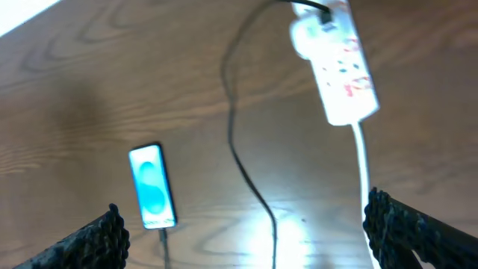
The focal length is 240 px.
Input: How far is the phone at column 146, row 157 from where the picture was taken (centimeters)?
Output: 46.4 centimeters
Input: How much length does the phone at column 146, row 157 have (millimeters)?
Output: 163 millimeters
